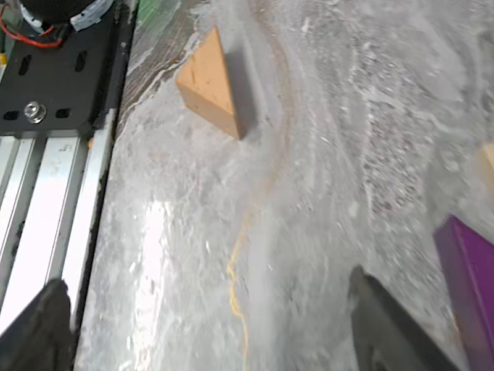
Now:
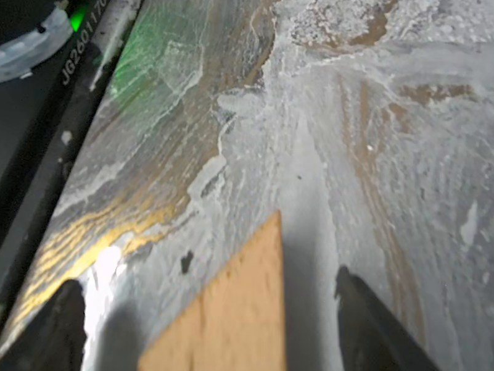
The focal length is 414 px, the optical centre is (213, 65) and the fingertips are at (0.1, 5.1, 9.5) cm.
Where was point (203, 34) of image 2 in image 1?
out of view
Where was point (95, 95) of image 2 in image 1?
[131, 25]
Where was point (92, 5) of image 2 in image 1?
out of view
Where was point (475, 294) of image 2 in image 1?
[308, 48]
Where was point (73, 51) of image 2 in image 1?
[116, 8]
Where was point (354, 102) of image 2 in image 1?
out of view
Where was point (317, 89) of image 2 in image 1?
out of view
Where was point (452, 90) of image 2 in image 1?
out of view
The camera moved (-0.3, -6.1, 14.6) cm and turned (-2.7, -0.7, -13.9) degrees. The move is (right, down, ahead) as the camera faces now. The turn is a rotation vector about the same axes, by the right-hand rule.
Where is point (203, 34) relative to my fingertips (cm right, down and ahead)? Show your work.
Match in image 1: out of view, so can't triangulate
Depth ≈ 15.4 cm
Right of the camera = (x − centre x) × depth / focal length = (203 − 213) × 15.4 / 414 = -0.4 cm
Down from the camera = (y − centre y) × depth / focal length = (34 − 65) × 15.4 / 414 = -1.2 cm
Offset = (right, down, depth) − fingertips = (-0.4, -1.2, 15.4) − (0.1, 5.1, 9.5) = (-0.5, -6.3, 5.9) cm
If I closed now, would that point be between the fingertips? no
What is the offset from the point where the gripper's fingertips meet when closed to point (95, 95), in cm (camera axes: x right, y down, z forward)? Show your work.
Match in image 1: (131, 25)
Lens distortion: small, but non-square pixels can throw off triangulation
Depth ≈ 14.2 cm
Right of the camera = (x − centre x) × depth / focal length = (95 − 213) × 14.2 / 414 = -4.0 cm
Down from the camera = (y − centre y) × depth / focal length = (95 − 65) × 14.2 / 414 = 1.0 cm
Offset = (right, down, depth) − fingertips = (-4.0, 1.0, 14.2) − (0.1, 5.1, 9.5) = (-4.1, -4.1, 4.7) cm
If I closed now, would that point be between the fingertips? no
